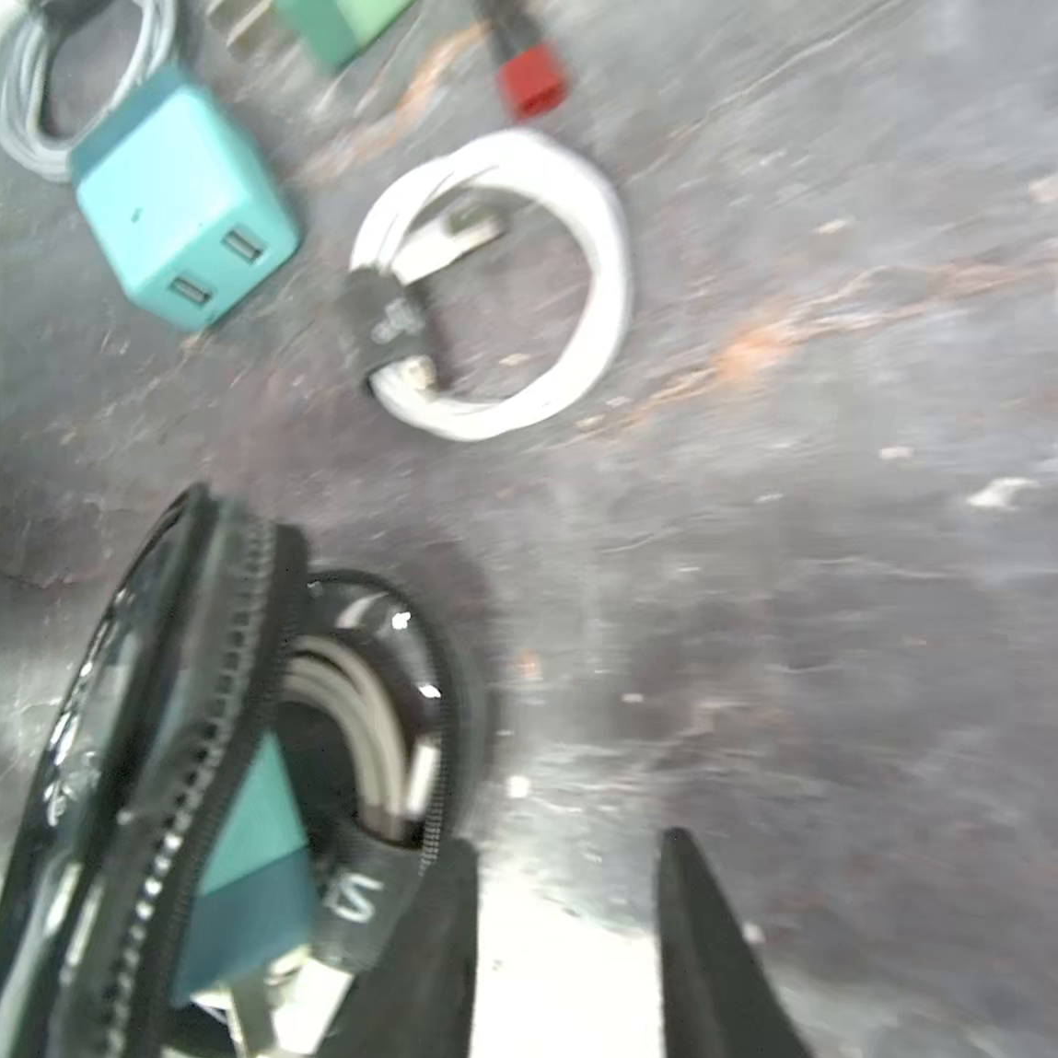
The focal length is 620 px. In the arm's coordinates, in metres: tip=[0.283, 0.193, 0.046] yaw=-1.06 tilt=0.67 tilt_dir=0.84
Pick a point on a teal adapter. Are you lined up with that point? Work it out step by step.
Teal adapter: at (177, 193)
Going straight down, the gripper lands at: (606, 820)
Error right in the image: about -0.100 m
Error up in the image: about 0.135 m
Image right, in the arm's axes = (cos(yaw), sin(yaw)) = (cos(-1.06), sin(-1.06)) = (0.489, -0.872)
Image up, in the arm's axes = (-sin(yaw), cos(yaw)) = (0.872, 0.489)
Move = error right * image right + error up * image up = -0.100 * (0.489, -0.872) + 0.135 * (0.872, 0.489) = (0.069, 0.153) m
Goal = tip + move = (0.283, 0.193) + (0.069, 0.153) = (0.352, 0.346) m
Length of the move = sqrt(0.069^2 + 0.153^2) = 0.168 m
Lined up (within 0.02 m)? 0.168 >= 0.02, so no
